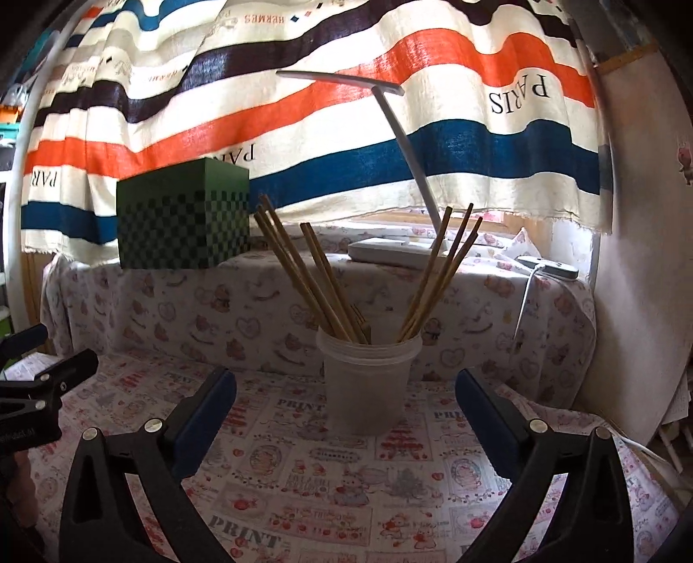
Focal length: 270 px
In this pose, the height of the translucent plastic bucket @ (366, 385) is 98 mm.
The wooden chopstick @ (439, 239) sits 260 mm from the camera.
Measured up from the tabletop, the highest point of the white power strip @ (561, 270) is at 168 mm.
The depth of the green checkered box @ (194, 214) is 263 mm.
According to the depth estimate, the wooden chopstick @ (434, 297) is 237 mm from the camera.
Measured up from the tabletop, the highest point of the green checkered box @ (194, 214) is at 265 mm.
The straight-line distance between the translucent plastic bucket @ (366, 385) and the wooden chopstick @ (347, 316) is 82 mm.
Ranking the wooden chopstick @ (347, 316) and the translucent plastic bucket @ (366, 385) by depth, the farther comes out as the wooden chopstick.
